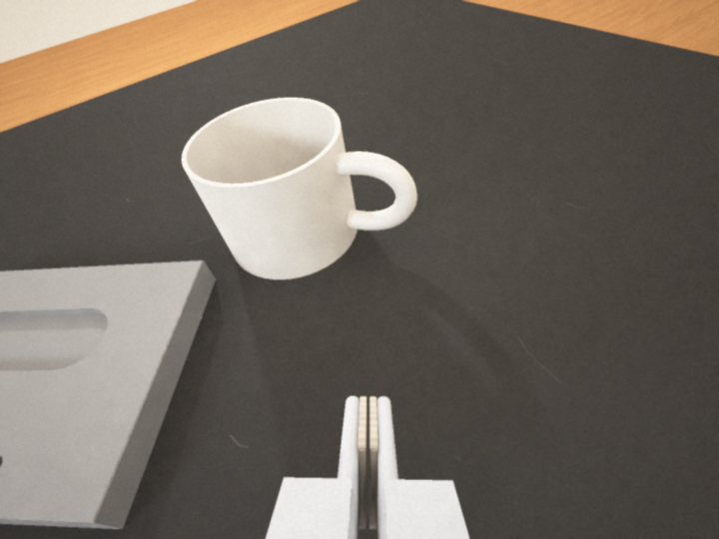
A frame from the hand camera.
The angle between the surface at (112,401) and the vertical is 90°.
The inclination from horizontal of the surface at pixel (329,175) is 90°.
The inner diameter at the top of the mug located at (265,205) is 7.2 cm.
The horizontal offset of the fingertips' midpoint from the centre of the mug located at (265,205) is 13.4 cm.
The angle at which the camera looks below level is 49°.
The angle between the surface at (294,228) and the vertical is 0°.
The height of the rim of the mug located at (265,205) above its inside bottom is 5.6 cm.
